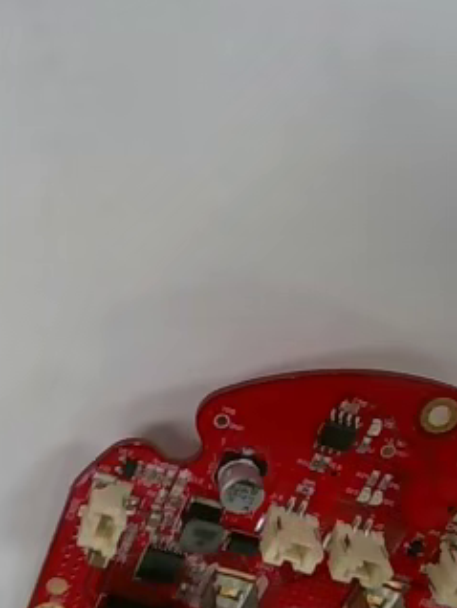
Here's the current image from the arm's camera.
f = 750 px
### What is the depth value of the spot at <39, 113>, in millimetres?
105 mm

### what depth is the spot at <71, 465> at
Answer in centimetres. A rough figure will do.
12 cm

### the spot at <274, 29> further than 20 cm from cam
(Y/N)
N

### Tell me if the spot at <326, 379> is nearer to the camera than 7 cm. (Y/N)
N

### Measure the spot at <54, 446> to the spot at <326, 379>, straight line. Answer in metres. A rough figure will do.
0.04 m

